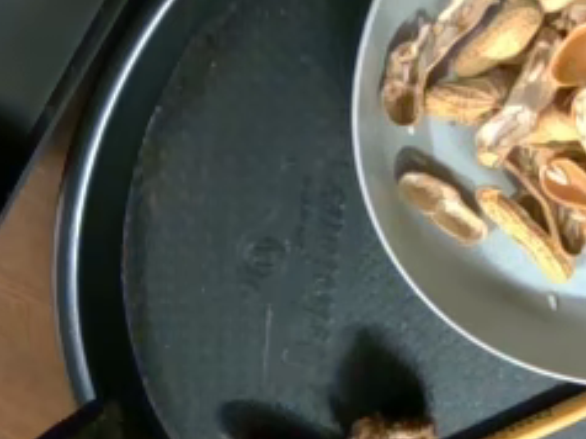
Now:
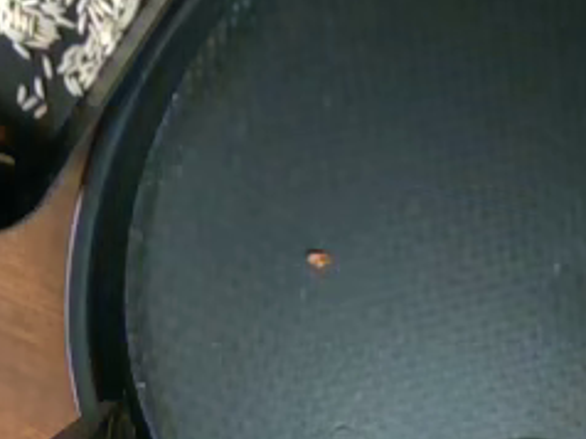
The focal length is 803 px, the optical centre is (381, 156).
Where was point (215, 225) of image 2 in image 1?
[167, 224]
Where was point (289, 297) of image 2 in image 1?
[248, 299]
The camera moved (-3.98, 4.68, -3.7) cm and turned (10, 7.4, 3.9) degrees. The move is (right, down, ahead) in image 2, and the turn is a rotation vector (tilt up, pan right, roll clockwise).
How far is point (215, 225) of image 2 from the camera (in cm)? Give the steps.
Match in image 1: (167, 224)
Lens distortion: small
Without the rotation = (167, 224) rotated by (-10, -7.4, -3.9) degrees = (52, 395)
Shift in y = 395 − 225 = 170 px
Pixels from centre = 395 − 156 = 239 px
Depth = (focal length × move down − pixels from centre × move ahead) / shift = (803 × 4.68 − 239 × (-3.7)) / 170 = (3758.04 − (-884.3)) / 170 = 4642.34 / 170 = 27.3 cm
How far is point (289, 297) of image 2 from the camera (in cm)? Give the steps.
Match in image 1: (248, 299)
Lens distortion: small
Without the rotation = (248, 299) rotated by (-10, -7.4, -3.9) degrees = (145, 470)
Shift in y = 470 − 297 = 173 px
Pixels from centre = 470 − 156 = 314 px
Depth = (focal length × move down − pixels from centre × move ahead) / shift = (803 × 4.68 − 314 × (-3.7)) / 173 = (3758.04 − (-1161.8)) / 173 = 4919.84 / 173 = 28.4 cm
